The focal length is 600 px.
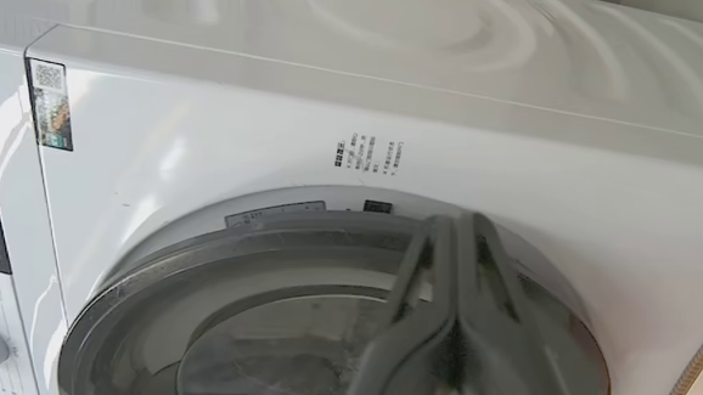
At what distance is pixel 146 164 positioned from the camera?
0.46m

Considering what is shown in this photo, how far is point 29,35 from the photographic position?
417mm

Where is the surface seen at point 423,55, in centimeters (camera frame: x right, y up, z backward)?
(5.6, 11.2, -46.2)

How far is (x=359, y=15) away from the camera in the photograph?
1.636 ft

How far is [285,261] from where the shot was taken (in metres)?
0.43

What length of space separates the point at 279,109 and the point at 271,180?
0.199 ft

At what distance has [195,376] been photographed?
54.9 cm

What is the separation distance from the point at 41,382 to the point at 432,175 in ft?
1.34

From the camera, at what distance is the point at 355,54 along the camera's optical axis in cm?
45.2

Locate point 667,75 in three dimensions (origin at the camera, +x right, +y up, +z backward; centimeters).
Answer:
(27.7, 10.6, -49.0)

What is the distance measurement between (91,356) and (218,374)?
0.329 ft

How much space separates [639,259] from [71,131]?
1.423 ft

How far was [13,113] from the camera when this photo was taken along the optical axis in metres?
0.43

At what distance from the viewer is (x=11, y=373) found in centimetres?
58.7

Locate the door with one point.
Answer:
[328,377]
